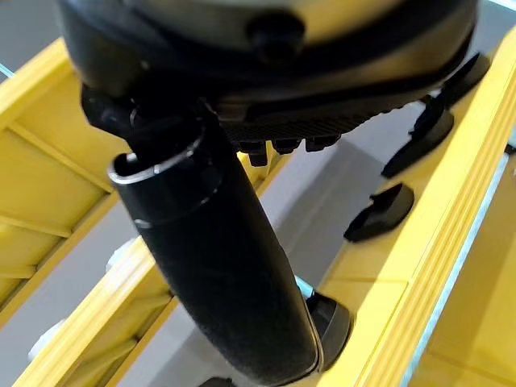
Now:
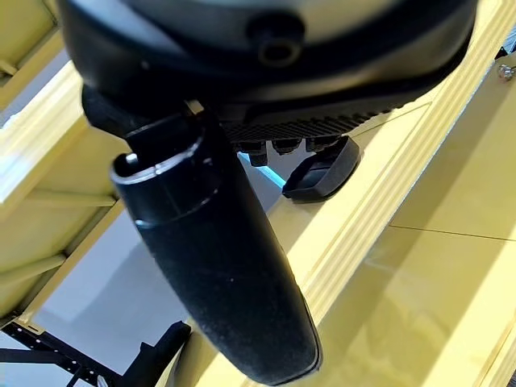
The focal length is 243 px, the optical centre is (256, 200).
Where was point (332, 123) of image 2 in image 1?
on the gripper
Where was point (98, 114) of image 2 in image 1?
on the gripper
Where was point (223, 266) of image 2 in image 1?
on the gripper
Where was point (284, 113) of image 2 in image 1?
on the gripper
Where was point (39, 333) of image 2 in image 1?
out of view
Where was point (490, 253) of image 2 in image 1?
out of view
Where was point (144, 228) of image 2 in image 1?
on the gripper
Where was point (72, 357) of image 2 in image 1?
out of view
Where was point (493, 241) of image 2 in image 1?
out of view
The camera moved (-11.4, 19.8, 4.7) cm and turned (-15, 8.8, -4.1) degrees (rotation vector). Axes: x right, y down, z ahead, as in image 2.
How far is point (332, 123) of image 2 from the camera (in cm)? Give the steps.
Same point in image 1: it moves with the camera, so can't triangulate
Depth ~ 7.1 cm
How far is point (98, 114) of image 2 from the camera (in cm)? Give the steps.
Same point in image 1: it moves with the camera, so can't triangulate
Depth ~ 5.8 cm
